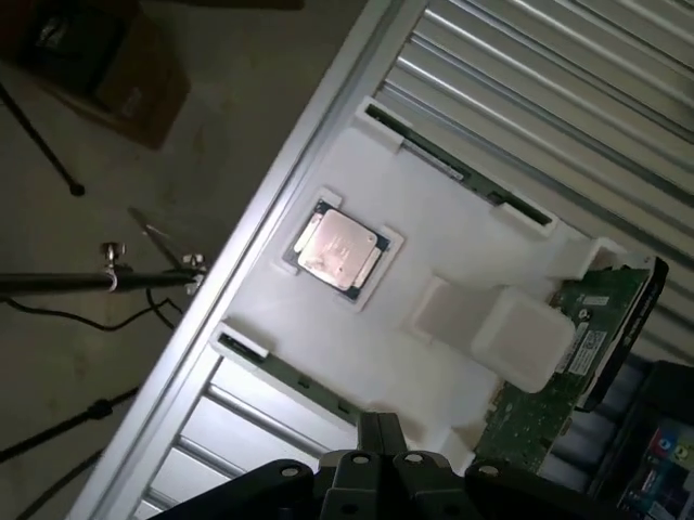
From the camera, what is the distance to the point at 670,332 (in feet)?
0.96

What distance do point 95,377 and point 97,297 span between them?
0.690 feet

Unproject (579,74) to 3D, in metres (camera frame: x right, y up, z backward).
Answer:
(0.166, 0.136, -0.301)

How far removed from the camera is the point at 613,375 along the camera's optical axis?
21.3 centimetres

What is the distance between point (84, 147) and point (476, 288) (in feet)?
4.05

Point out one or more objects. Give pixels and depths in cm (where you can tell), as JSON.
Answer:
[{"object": "white holder", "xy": [434, 229], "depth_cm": 28.5}, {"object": "green circuit card", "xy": [567, 361]}, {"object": "processor chip", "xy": [337, 250], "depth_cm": 27.0}]

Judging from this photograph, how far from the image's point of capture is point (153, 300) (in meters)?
1.11

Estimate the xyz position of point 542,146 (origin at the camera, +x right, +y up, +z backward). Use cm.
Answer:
(13.8, 8.3, -29.8)

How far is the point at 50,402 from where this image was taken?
1.11 metres

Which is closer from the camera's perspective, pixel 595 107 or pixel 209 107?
pixel 595 107

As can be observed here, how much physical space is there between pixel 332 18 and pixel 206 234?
2.263 ft

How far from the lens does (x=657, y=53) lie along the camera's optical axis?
30.2 cm

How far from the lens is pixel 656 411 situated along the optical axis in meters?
0.27

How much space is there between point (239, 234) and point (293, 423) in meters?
0.13

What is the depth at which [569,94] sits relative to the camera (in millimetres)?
300

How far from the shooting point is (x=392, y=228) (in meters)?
0.28

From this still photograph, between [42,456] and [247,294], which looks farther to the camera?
[42,456]

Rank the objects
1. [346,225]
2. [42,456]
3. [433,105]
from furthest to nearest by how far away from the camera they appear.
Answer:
1. [42,456]
2. [433,105]
3. [346,225]
